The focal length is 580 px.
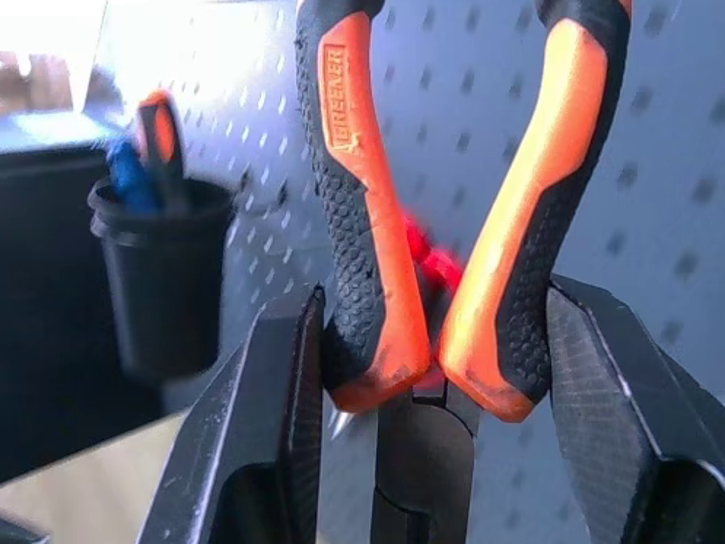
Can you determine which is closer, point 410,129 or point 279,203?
point 410,129

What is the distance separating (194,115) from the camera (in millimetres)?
431

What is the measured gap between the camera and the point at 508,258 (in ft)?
0.271

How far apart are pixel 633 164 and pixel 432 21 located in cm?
9.9

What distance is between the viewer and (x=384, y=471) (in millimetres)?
92

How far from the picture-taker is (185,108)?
0.440 m

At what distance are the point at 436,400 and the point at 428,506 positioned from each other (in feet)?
0.057

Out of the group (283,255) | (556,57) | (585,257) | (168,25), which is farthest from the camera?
(168,25)

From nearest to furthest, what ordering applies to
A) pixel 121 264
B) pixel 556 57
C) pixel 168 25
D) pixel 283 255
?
pixel 556 57
pixel 121 264
pixel 283 255
pixel 168 25

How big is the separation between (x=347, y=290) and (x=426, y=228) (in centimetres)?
17.3

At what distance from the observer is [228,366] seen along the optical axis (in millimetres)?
80

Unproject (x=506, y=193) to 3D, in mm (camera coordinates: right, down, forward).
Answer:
(21, -12, 84)

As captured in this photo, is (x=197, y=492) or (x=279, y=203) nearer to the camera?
(x=197, y=492)

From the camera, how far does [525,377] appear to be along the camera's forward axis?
0.084m

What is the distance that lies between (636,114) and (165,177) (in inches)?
9.86

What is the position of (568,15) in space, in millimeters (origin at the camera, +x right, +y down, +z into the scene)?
(30, -38, 81)

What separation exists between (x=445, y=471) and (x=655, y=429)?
3.9 cm

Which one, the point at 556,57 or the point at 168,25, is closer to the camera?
the point at 556,57

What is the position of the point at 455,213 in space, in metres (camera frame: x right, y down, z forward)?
(0.039, -0.025, 0.240)

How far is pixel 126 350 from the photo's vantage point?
0.358 meters

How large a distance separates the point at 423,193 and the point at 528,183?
172 millimetres

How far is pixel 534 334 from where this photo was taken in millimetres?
85

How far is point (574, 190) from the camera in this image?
0.082 m
